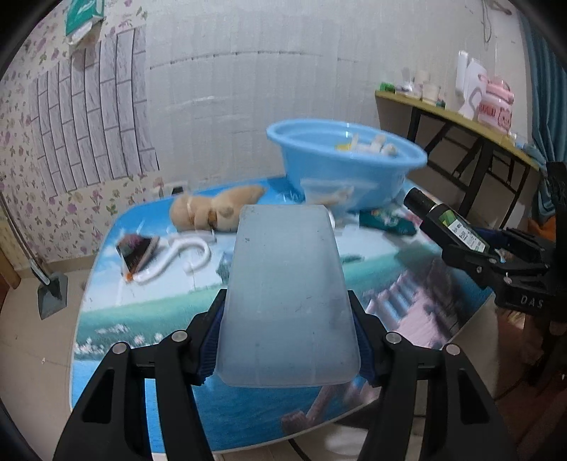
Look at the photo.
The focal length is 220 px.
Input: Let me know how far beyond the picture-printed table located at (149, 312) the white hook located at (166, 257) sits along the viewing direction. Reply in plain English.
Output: In this image, the white hook located at (166, 257) is behind the picture-printed table located at (149, 312) by roughly 44 mm.
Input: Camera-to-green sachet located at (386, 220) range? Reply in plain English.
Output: The distance from the camera to the green sachet located at (386, 220) is 270 mm.
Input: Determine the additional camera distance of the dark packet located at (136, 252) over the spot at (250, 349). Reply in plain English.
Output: The dark packet located at (136, 252) is farther from the camera than the spot at (250, 349) by 117 mm.
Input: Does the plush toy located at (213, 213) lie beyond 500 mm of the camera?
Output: No.
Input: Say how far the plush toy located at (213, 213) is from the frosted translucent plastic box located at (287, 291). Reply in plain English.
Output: From the plush toy located at (213, 213) to the frosted translucent plastic box located at (287, 291) it is 163 mm.
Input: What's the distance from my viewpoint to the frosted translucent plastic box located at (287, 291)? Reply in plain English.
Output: In camera coordinates, the frosted translucent plastic box located at (287, 291) has a depth of 98 mm.
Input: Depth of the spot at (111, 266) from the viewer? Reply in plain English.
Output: Looking through the camera, the spot at (111, 266) is about 204 mm away.
